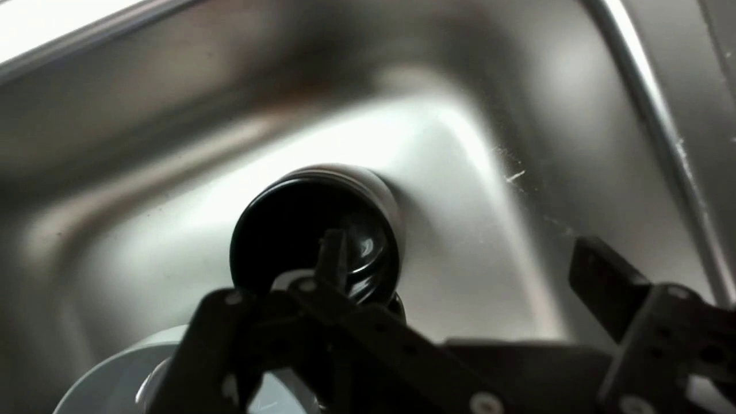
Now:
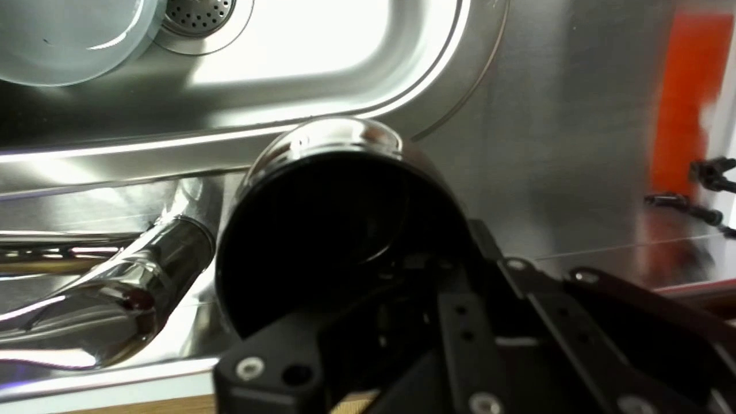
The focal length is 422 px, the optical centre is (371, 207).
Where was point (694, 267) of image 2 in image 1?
out of view
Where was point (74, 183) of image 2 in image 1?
out of view
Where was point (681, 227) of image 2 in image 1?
out of view
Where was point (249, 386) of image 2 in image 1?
on the gripper
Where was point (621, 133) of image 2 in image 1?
out of view
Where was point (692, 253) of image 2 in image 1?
out of view
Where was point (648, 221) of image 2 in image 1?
out of view
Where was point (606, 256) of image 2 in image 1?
out of view
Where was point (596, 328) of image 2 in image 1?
on the gripper
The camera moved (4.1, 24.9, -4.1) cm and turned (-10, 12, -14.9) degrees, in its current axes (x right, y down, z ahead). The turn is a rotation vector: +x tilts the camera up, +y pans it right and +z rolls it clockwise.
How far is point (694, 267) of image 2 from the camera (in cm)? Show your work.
In image 1: out of view, so can't triangulate
Depth by eye ≈ 34.3 cm
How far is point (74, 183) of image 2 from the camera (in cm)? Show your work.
In image 1: out of view, so can't triangulate
Depth by eye ≈ 26.4 cm
